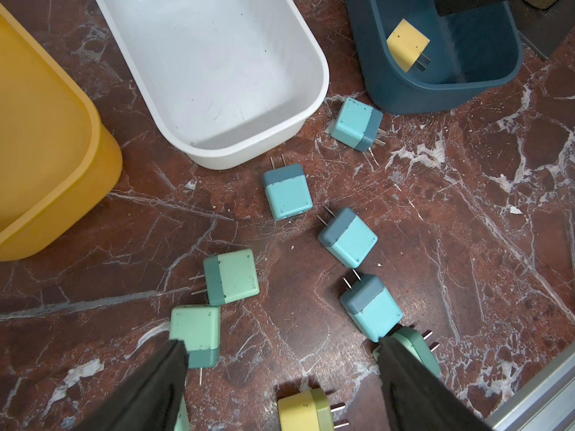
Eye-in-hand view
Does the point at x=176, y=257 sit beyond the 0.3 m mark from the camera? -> no
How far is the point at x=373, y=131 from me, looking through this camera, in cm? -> 26.8
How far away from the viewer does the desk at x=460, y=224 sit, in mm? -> 293
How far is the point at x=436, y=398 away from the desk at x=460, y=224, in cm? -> 28.5
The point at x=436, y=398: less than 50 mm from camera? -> no
